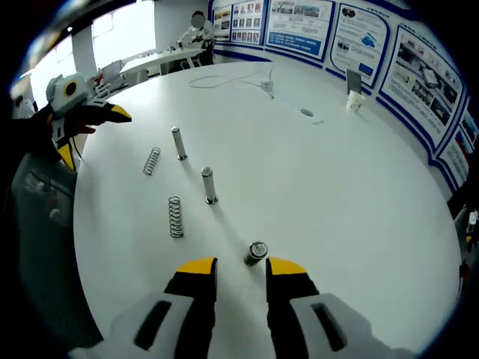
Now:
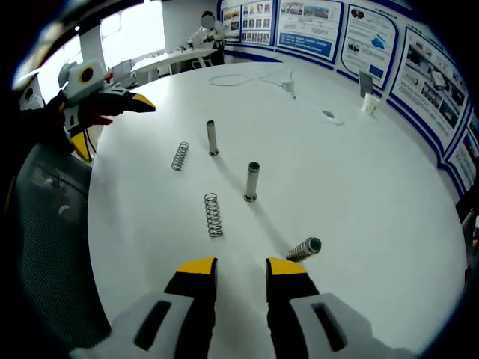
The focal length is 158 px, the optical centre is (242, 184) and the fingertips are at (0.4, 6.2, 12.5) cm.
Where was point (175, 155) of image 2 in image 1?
[147, 160]
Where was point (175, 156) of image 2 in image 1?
[147, 161]
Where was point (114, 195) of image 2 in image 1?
[97, 199]
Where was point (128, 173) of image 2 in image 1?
[108, 177]
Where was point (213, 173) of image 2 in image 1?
[180, 177]
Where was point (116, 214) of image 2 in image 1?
[98, 217]
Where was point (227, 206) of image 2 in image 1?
[190, 208]
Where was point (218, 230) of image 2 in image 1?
[179, 231]
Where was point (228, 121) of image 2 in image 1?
[206, 122]
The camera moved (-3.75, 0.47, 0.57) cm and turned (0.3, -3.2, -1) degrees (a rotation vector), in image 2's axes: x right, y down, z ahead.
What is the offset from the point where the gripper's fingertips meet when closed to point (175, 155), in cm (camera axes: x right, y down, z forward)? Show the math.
In image 1: (147, 160)
Lens distortion: too large to triangulate
Depth ~ 22.3 cm
Right of the camera ~ -10.2 cm
Down from the camera ~ -4.5 cm
From the fingertips = (right, down, depth) - fingertips = (-10.2, -4.5, 22.3) - (0.4, 6.2, 12.5) = (-10.6, -10.7, 9.8) cm
Between the fingers? no
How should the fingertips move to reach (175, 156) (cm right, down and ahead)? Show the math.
In image 1: (147, 161)
Lens distortion: too large to triangulate
Depth ~ 22.2 cm
Right of the camera ~ -10.1 cm
Down from the camera ~ -4.3 cm
From the fingertips = (right, down, depth) - fingertips = (-10.1, -4.3, 22.2) - (0.4, 6.2, 12.5) = (-10.5, -10.5, 9.7) cm
Between the fingers? no
